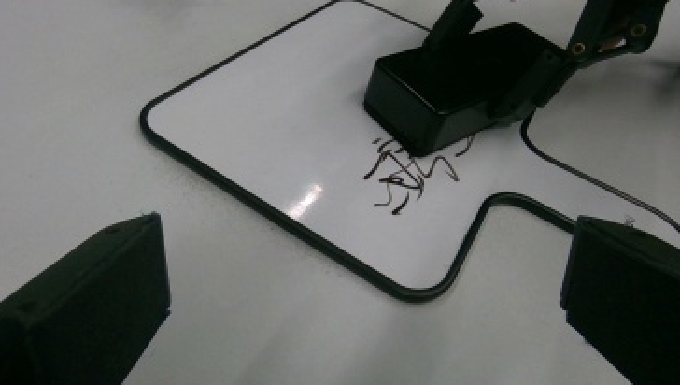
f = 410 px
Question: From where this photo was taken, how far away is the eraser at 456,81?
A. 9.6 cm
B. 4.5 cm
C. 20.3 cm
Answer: C

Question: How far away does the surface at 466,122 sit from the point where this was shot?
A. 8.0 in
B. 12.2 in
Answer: A

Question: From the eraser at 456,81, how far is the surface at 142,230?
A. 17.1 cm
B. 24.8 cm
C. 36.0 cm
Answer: A

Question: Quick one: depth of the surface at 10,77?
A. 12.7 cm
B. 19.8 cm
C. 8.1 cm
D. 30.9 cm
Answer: B

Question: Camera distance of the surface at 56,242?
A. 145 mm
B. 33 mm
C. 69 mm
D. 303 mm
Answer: A

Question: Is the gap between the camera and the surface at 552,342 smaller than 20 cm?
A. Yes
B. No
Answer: A

